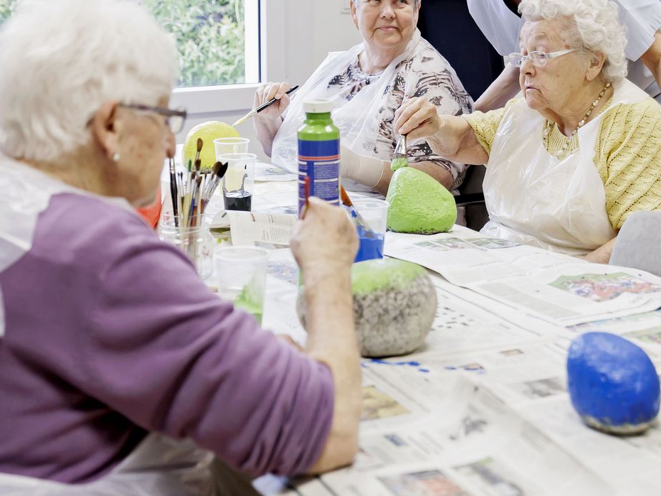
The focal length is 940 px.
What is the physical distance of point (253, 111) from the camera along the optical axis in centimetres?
239

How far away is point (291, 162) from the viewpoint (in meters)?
2.68

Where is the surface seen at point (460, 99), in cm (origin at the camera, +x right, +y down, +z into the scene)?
(35, -40, 257)

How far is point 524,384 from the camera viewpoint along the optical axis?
3.79 feet

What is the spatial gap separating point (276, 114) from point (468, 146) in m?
0.70

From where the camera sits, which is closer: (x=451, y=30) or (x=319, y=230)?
(x=319, y=230)

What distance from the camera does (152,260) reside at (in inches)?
35.4

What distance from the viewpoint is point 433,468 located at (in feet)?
3.17

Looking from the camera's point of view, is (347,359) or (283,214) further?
(283,214)

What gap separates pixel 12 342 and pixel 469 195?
1.85 meters

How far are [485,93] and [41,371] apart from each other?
2.01m

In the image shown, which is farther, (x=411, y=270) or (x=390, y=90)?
(x=390, y=90)

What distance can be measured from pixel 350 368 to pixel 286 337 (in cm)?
20

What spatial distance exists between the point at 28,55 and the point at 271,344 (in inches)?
14.9

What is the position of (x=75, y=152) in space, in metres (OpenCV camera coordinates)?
(-0.26, -0.10, 0.98)

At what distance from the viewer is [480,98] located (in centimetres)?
277

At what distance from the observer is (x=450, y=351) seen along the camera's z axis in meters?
1.28

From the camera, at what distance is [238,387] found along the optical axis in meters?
0.89

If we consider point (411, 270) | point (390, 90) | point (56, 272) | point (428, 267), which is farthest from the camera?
point (390, 90)

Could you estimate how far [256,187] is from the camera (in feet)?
7.72

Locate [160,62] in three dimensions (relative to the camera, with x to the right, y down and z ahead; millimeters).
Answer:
(-181, -196, 995)

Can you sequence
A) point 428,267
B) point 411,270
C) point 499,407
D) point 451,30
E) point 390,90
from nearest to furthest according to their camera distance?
point 499,407 → point 411,270 → point 428,267 → point 390,90 → point 451,30

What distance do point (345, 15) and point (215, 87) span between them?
649mm
